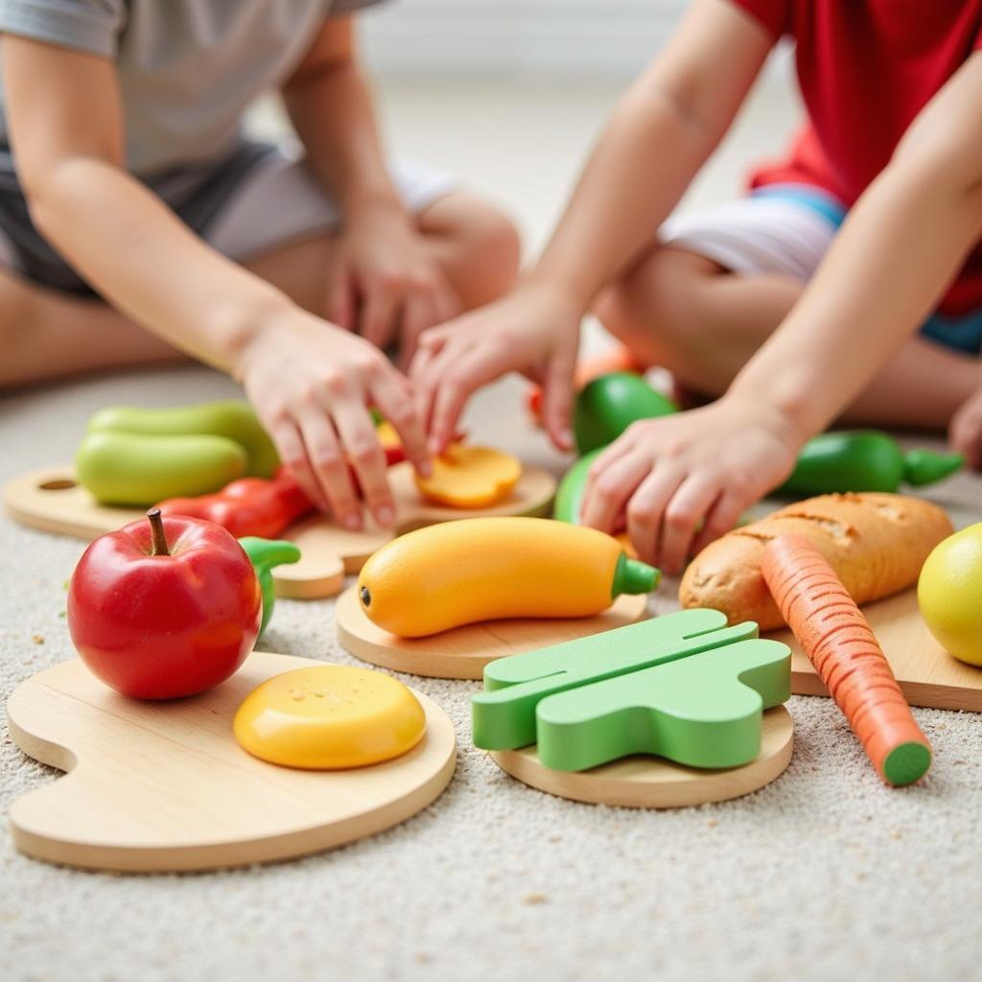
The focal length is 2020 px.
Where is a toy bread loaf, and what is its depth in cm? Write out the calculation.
Location: (837, 534)
Endpoints: (679, 587), (947, 521)
Span in pixels = sqrt((947 - 679)**2 + (587 - 521)**2) = 276 px
Actual span ~ 13.1 cm
Depth = focal length * actual span / span in pixels = 2020 * 13.1 / 276 = 95.9 cm
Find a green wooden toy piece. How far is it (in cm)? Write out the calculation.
Location: (585, 668)
Endpoints: (472, 713), (750, 621)
Span in pixels = sqrt((750 - 472)**2 + (713 - 621)**2) = 293 px
Actual span ~ 12.3 cm
Depth = focal length * actual span / span in pixels = 2020 * 12.3 / 293 = 84.8 cm
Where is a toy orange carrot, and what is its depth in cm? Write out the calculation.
Location: (847, 657)
Endpoints: (778, 539), (917, 779)
Span in pixels = sqrt((917 - 778)**2 + (779 - 539)**2) = 277 px
Actual span ~ 11.7 cm
Depth = focal length * actual span / span in pixels = 2020 * 11.7 / 277 = 85.3 cm
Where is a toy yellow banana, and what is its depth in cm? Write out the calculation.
Location: (494, 573)
Endpoints: (359, 585), (653, 568)
Span in pixels = sqrt((653 - 359)**2 + (585 - 568)**2) = 294 px
Actual span ~ 13.5 cm
Depth = focal length * actual span / span in pixels = 2020 * 13.5 / 294 = 92.8 cm
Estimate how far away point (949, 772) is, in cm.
83.1
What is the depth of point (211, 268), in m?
1.14
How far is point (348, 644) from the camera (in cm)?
94.7
